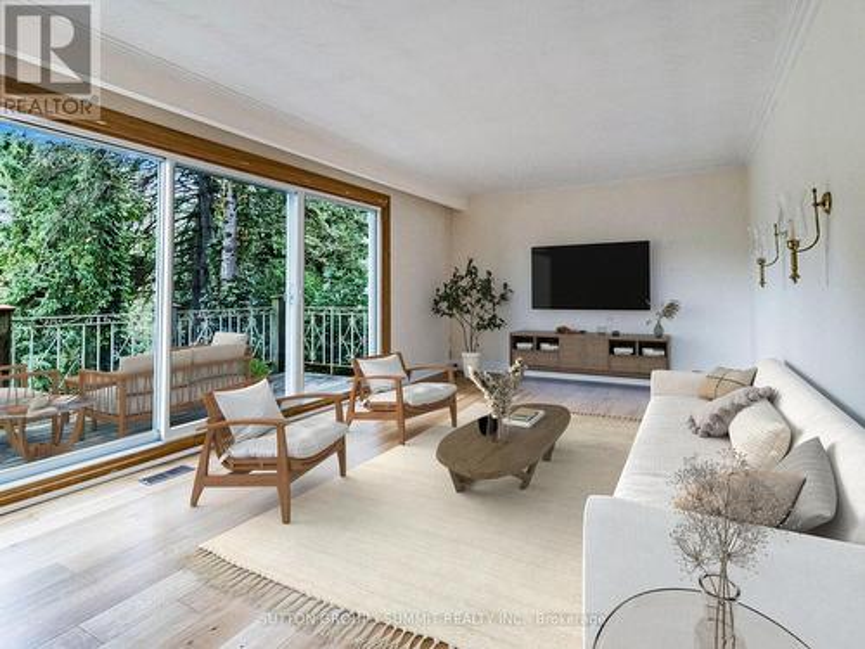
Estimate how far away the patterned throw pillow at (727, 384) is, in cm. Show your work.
Edge pixels: (699, 391), (756, 370)
True size ≈ 42.5 cm
Apparent size = √((756 - 699)² + (391 - 370)²) = 61 px
Focal length ≈ 460 px
Distance = focal length · true size / apparent size = 460 · 42.5 / 61 = 320.5 cm
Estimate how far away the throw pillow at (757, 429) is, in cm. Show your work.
Edge pixels: (763, 400), (764, 467)
True size ≈ 28.8 cm
Apparent size = √((764 - 763)² + (467 - 400)²) = 67 px
Distance = focal length · true size / apparent size = 460 · 28.8 / 67 = 197.7 cm
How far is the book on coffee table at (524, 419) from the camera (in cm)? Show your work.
Edge pixels: (505, 416), (540, 419)
True size ≈ 24.9 cm
Apparent size = √((540 - 505)² + (419 - 416)²) = 35 px
Distance = focal length · true size / apparent size = 460 · 24.9 / 35 = 327.3 cm
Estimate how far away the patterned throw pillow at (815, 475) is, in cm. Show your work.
Edge pixels: (806, 440), (810, 531)
True size ≈ 27.2 cm
Apparent size = √((810 - 806)² + (531 - 440)²) = 91 px
Distance = focal length · true size / apparent size = 460 · 27.2 / 91 = 137.5 cm
